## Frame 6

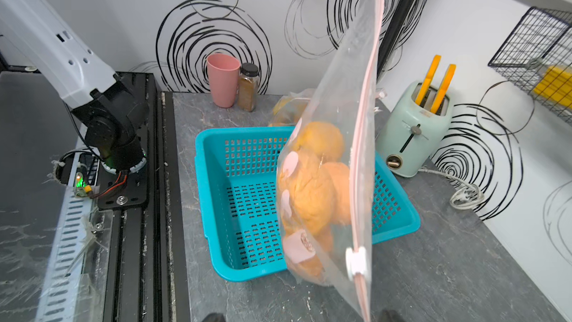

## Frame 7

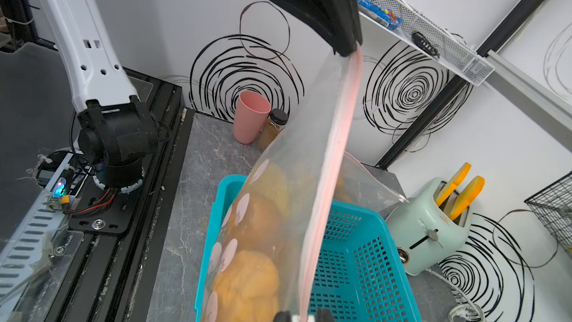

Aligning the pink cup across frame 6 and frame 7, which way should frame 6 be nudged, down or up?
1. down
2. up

1. down

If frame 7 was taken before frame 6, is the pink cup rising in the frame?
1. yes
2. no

1. yes

